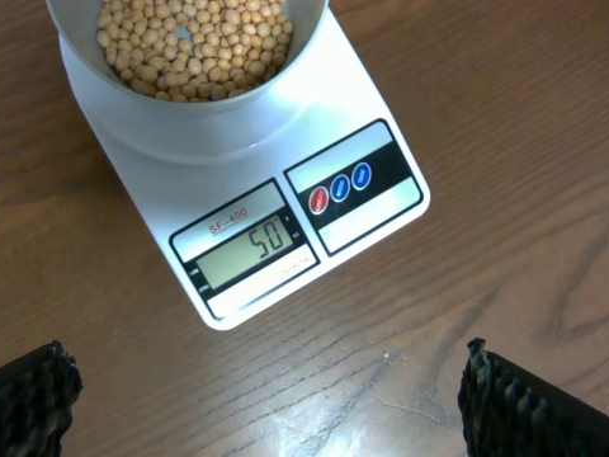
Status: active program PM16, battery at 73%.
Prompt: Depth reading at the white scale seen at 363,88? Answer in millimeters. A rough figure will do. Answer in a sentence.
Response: The white scale seen at 363,88 appears at a camera distance of 241 mm.

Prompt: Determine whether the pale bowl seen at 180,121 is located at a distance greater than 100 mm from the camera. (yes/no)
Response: yes

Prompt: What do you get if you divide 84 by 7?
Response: Dividing 84 by 7 gives 12.

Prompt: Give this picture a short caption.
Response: A bowl of dried beans is being weighed on a digital scale.

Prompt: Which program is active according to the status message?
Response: Program PM16

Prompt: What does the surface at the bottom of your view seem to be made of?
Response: Brown wood, or a wood-look finish

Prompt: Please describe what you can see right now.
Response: A white kitchen scale holding a pale bowl of round beige beans sits on a brown wood-grain surface, with two dark gripper fingers at the lower corners.

